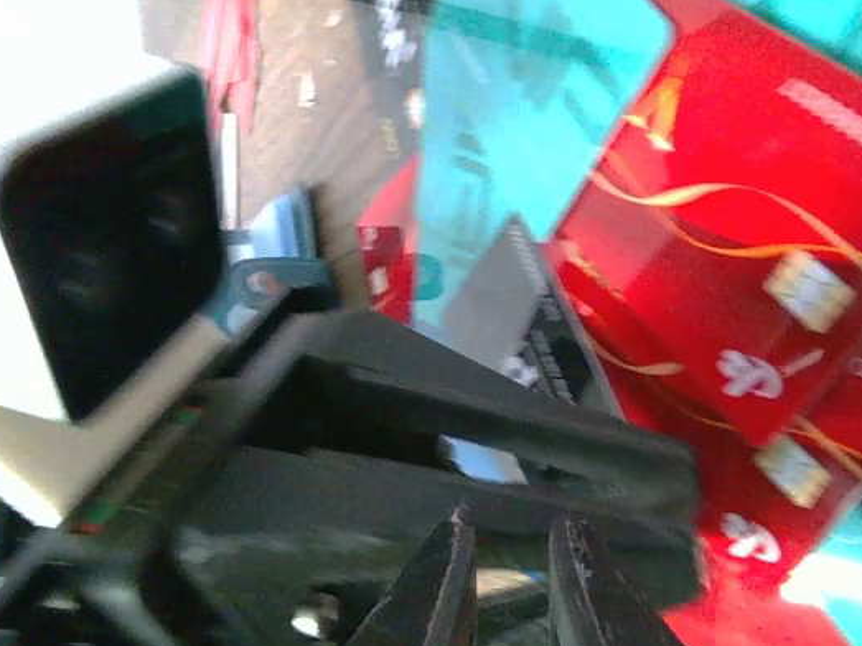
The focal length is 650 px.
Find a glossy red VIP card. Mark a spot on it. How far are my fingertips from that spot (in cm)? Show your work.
Where the fingertips would meet: at (511, 558), depth ≈ 9.5 cm
Glossy red VIP card: at (770, 201), depth ≈ 10.3 cm
Ahead = object depth − fingertip depth = 10.3 − 9.5 = 0.8 cm
Right of the fingertips ≈ 4.2 cm
Down from the fingertips ≈ -5.5 cm
Distance = √(ahead² + right² + down²) = √(0.8² + 4.2² + (-5.5)²) = 7.0 cm
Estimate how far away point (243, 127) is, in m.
0.376
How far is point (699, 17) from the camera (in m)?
0.111
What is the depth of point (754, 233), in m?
0.106
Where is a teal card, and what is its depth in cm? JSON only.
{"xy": [546, 42], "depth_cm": 14.4}
